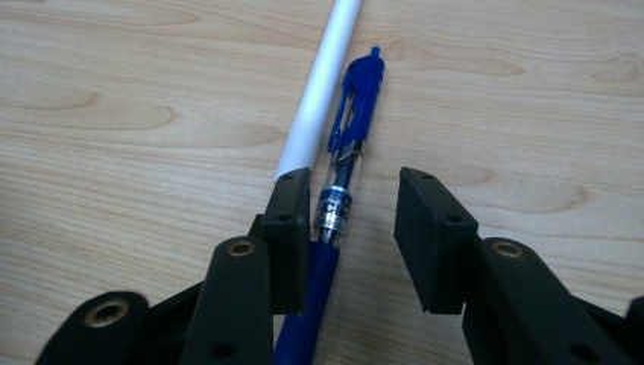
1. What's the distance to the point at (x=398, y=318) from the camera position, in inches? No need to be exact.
4 in
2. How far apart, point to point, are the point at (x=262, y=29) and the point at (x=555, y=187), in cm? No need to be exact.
15 cm
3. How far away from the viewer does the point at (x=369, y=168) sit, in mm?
129 mm
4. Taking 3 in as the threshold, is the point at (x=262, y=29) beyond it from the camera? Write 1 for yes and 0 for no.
1
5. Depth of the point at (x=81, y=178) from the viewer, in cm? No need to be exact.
13 cm
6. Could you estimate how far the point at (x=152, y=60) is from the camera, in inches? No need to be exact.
6 in
